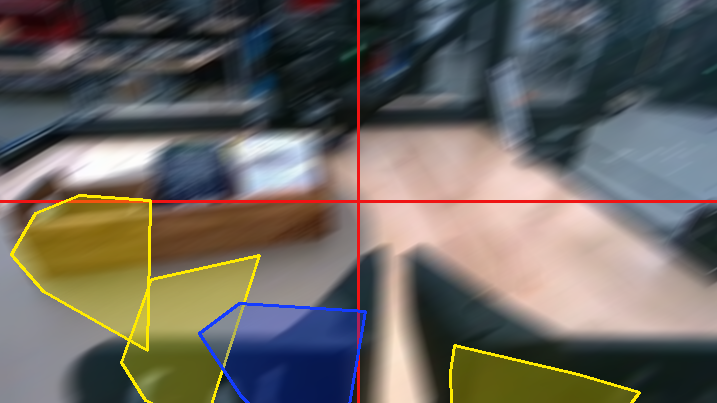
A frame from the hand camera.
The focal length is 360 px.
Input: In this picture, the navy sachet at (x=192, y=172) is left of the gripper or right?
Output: left
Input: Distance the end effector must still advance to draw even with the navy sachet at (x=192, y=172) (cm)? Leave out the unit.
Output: 23.1
